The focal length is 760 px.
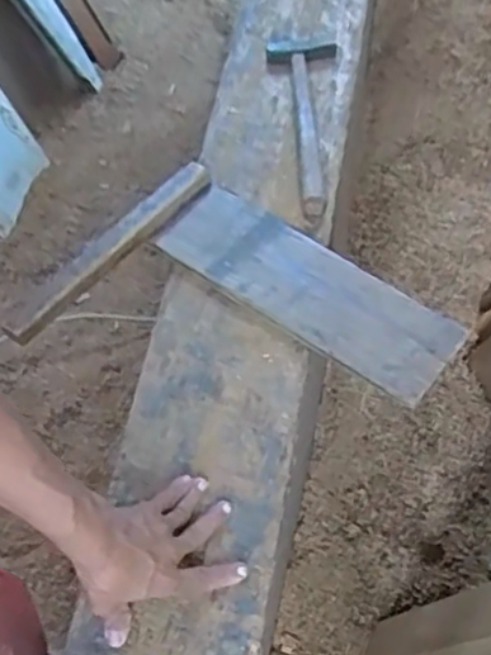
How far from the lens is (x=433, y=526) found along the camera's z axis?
1.12 m

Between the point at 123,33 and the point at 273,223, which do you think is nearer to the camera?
the point at 273,223

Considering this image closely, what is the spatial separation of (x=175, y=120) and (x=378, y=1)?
0.64 meters

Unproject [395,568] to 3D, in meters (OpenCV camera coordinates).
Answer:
(0.231, 0.371, 1.110)

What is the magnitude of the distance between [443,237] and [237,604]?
794 mm

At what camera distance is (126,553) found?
2.031 ft

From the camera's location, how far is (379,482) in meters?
1.16

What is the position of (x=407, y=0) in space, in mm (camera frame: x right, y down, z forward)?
(284, -541, 1425)

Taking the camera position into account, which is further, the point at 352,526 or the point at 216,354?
the point at 352,526

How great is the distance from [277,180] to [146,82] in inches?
46.53

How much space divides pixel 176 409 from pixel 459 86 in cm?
86.6

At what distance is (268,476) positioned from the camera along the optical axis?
2.477ft

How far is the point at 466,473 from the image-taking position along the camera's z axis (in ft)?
3.72

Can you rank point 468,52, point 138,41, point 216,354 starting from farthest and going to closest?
point 138,41, point 468,52, point 216,354

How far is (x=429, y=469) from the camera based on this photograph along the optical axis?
1141mm

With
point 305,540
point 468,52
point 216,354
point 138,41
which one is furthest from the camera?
point 138,41

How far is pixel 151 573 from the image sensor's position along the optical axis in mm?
636

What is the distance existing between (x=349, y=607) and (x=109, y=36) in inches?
61.71

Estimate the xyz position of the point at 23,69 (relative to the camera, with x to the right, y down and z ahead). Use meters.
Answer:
(-0.480, -0.545, 1.889)

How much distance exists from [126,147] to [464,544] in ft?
4.11

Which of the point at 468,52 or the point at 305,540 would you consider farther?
the point at 468,52

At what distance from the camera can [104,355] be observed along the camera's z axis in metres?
1.61

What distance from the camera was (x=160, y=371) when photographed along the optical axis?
32.66 inches
